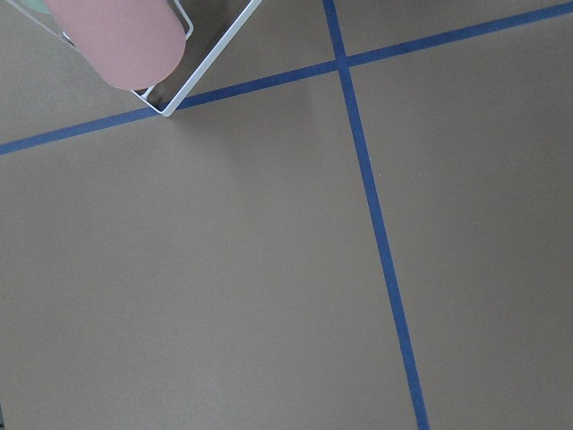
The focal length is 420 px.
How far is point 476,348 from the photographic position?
1.200 feet

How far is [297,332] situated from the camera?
381 millimetres

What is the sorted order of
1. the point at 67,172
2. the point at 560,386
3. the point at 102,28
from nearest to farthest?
the point at 102,28 → the point at 560,386 → the point at 67,172

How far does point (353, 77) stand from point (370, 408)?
299mm

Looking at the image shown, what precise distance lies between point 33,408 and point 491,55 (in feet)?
1.781

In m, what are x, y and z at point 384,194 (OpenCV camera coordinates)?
(0.088, -0.020, 0.376)

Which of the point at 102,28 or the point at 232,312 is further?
the point at 232,312

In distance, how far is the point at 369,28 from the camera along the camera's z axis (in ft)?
1.243

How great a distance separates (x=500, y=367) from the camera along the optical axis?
14.32 inches

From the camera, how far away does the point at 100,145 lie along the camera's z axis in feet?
1.316

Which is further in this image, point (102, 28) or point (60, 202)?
point (60, 202)

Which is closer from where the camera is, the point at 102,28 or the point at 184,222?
the point at 102,28

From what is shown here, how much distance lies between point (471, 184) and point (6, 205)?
0.442m

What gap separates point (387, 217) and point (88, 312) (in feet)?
0.973

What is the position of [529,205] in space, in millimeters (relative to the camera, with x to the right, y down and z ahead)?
(212, -10, 363)

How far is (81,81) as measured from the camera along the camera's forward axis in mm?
405

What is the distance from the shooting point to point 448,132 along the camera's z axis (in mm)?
371

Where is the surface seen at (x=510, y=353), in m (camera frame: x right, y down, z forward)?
(0.196, 0.119, 0.363)

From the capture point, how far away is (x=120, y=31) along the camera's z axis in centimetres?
28.3

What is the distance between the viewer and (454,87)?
0.371 m

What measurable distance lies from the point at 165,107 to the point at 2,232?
0.674ft

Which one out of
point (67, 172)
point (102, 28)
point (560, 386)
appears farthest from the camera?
point (67, 172)

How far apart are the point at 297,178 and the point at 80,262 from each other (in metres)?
0.224
